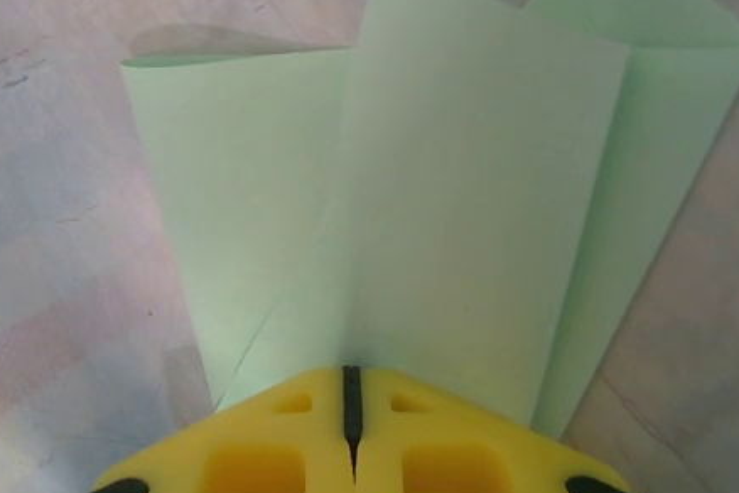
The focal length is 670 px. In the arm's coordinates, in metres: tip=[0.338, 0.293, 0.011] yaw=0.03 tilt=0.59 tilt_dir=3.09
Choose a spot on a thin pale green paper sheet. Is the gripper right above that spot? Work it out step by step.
Thin pale green paper sheet: pixel (414, 250)
Spot straight below the gripper: (363, 397)
Offset right in the picture ≈ 0.009 m
Offset up in the picture ≈ 0.029 m
Picture right, in the arm's axes = (cos(yaw), sin(yaw)) = (cos(0.03), sin(0.03)) = (1.000, 0.030)
Picture up, in the arm's axes = (-sin(yaw), cos(yaw)) = (-0.030, 1.000)
Move = offset right * picture right + offset up * picture up = 0.009 * (1.000, 0.030) + 0.029 * (-0.030, 1.000) = (0.008, 0.029) m
Target = tip + move = (0.338, 0.293) + (0.008, 0.029) = (0.346, 0.322) m
Length of the move = sqrt(0.008^2 + 0.029^2) = 0.030 m
Lined up (within 0.02 m)? 0.030 >= 0.02, so no
